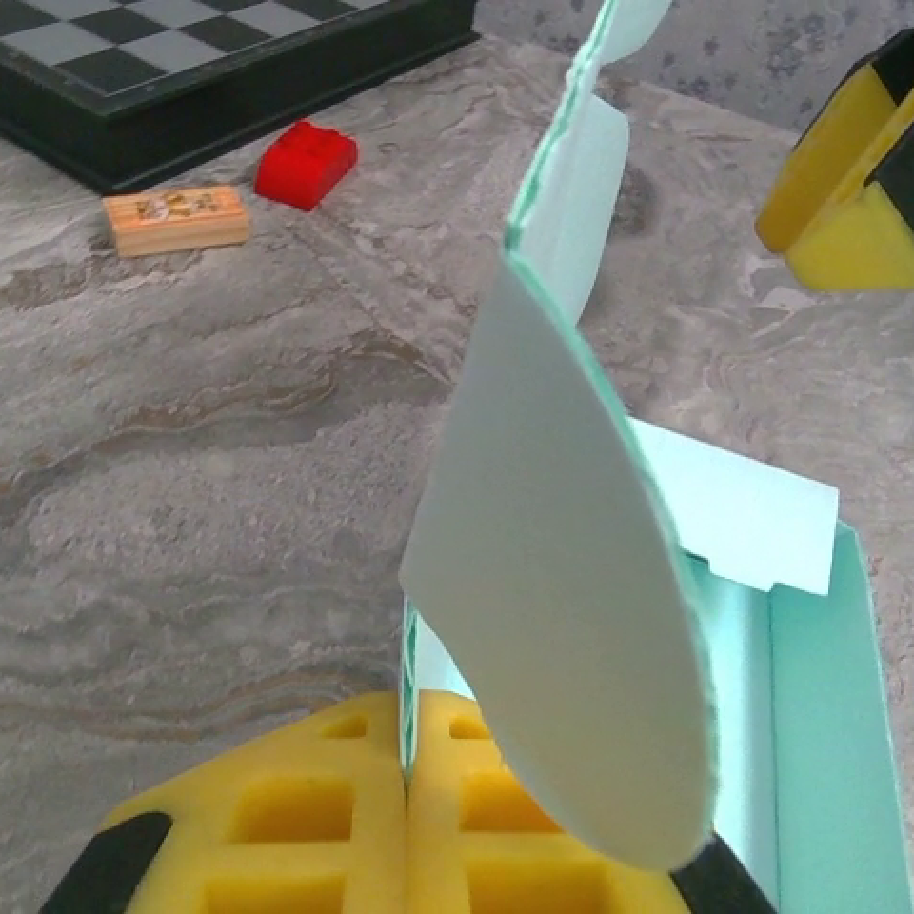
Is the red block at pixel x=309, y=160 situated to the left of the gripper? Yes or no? Yes.
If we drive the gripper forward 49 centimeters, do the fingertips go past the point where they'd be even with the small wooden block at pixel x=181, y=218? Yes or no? Yes.
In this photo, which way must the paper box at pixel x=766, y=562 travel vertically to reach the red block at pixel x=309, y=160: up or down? Up.
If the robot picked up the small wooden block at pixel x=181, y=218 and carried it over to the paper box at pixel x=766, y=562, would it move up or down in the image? Down.
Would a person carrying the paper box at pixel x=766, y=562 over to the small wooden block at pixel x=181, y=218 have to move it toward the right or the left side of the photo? Left.
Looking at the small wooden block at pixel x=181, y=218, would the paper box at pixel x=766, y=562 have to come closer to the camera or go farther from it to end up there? Farther.
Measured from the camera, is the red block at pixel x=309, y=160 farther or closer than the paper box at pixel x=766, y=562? Farther.
